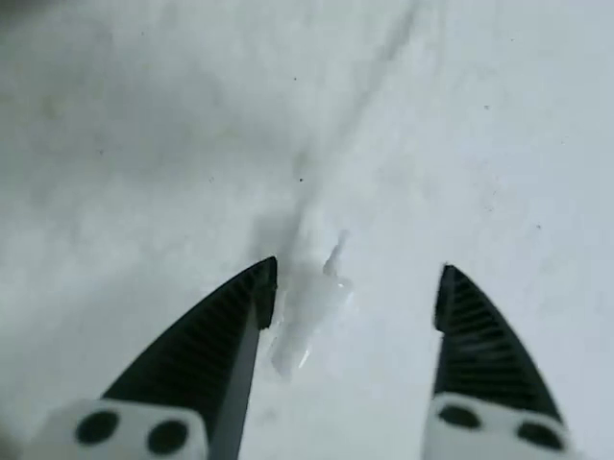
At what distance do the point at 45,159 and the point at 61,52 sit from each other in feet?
0.12

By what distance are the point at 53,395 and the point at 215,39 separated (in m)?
0.14

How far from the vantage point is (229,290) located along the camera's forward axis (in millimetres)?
122

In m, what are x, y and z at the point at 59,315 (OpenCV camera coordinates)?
(-0.089, 0.031, 0.158)

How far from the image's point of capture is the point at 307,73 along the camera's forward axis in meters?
0.16

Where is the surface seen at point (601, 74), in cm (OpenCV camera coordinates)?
(13.4, -7.1, 19.5)

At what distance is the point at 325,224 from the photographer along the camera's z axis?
0.18 m

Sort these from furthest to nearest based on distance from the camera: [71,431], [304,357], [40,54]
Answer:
[304,357] → [40,54] → [71,431]

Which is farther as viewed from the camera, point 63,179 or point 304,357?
point 304,357

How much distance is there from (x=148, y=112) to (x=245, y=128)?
0.03 m

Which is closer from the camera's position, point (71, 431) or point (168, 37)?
point (71, 431)

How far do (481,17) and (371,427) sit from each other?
0.18m

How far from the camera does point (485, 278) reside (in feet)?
0.67

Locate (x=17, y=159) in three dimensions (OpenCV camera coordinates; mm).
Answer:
(-95, -23, 145)

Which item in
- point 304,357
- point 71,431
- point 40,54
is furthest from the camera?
point 304,357

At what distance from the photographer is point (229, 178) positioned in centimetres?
16.3

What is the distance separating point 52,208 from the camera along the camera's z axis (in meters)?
0.15

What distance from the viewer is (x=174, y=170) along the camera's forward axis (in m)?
0.16

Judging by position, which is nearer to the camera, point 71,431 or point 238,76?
point 71,431

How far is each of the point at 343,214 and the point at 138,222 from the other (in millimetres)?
78

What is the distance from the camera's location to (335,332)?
188 mm

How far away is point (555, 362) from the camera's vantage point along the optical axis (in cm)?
22.5
